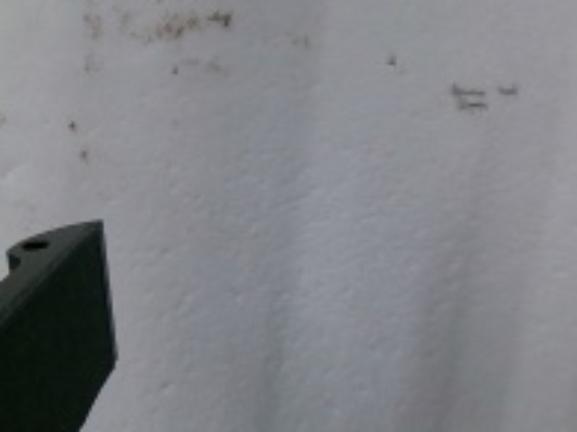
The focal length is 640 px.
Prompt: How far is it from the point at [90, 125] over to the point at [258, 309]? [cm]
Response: 6.6 cm

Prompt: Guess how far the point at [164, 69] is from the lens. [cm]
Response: 17.0 cm

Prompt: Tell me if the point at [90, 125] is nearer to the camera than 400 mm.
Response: yes

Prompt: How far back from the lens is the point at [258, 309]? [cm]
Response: 17.2 cm

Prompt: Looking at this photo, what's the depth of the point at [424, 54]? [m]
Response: 0.160 m

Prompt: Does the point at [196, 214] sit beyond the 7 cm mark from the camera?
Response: yes

